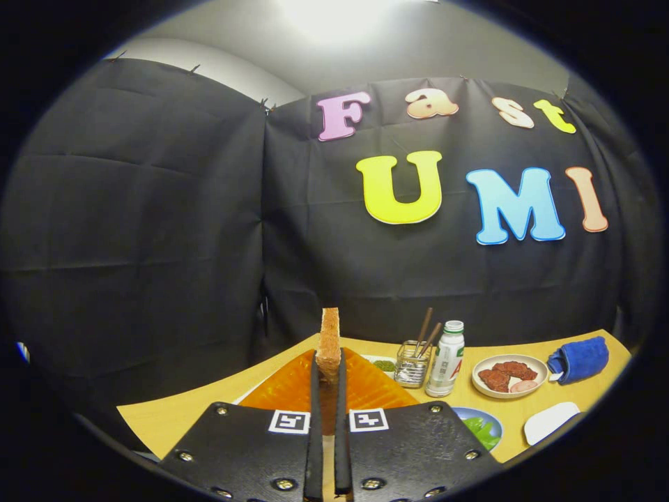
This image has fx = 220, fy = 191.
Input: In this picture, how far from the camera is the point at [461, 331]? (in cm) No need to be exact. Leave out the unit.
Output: 33
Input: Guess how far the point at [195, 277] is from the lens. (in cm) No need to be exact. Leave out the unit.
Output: 67
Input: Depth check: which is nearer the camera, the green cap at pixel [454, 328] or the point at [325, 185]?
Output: green cap at pixel [454, 328]
